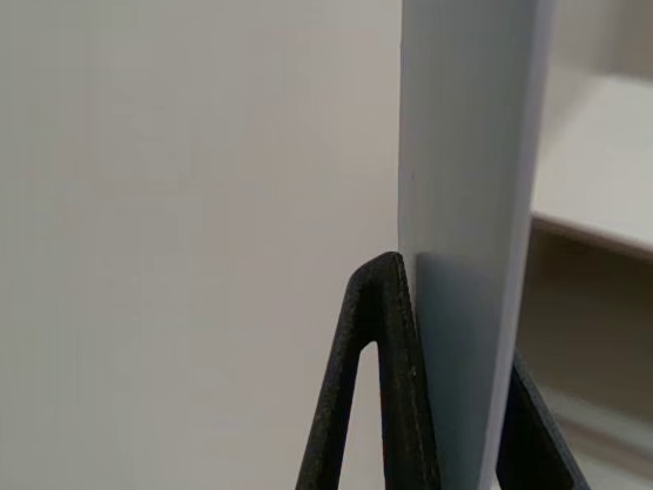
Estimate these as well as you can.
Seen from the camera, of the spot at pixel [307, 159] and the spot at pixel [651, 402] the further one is the spot at pixel [651, 402].
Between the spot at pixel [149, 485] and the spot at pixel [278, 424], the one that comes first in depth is the spot at pixel [149, 485].
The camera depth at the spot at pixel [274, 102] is 58.9 cm.
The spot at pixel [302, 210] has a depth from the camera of 66.6 cm.
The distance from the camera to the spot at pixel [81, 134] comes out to 43.2 cm.
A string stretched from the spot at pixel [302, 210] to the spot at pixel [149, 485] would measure 26.0 cm.
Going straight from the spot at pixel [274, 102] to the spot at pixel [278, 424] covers 32.0 cm.
